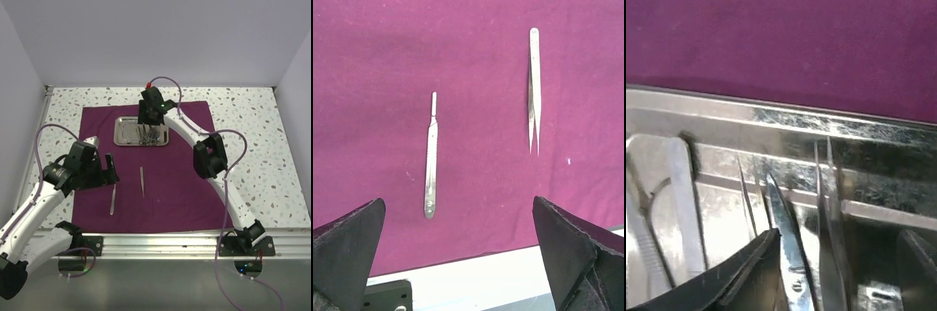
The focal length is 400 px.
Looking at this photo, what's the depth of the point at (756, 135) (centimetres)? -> 16.5 cm
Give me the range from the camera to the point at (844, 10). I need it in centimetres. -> 14.4 cm
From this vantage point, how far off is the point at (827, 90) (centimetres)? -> 15.0 cm
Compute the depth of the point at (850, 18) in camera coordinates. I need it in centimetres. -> 14.3 cm
